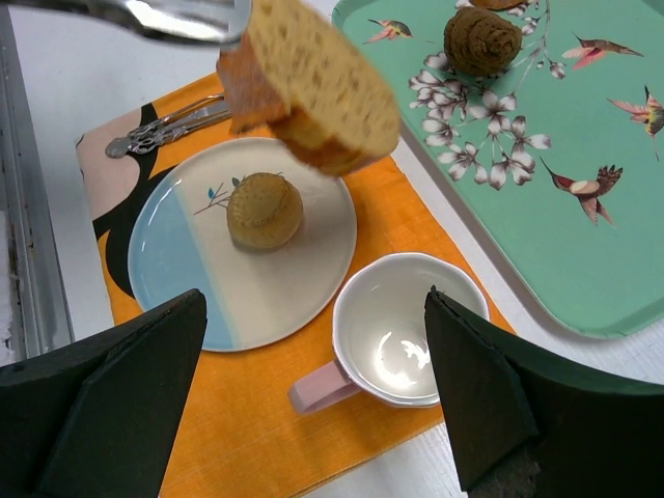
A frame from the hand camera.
**From the camera's view, which side of the pink cup should you push, left or right, to slide it away from the round muffin?**
Left.

**From the viewpoint of someone facing the lens, which side is the round muffin on when compared to the pink cup, left or right?**
Right.

**Scanning this photo from bottom to top, which of the pink cup or the round muffin do you reach last?**
The round muffin.

**For a person standing where the camera is and facing the same way, which hand, left or right, is nearer to the blue-and-cream plate at (177, 259)?**
Left.

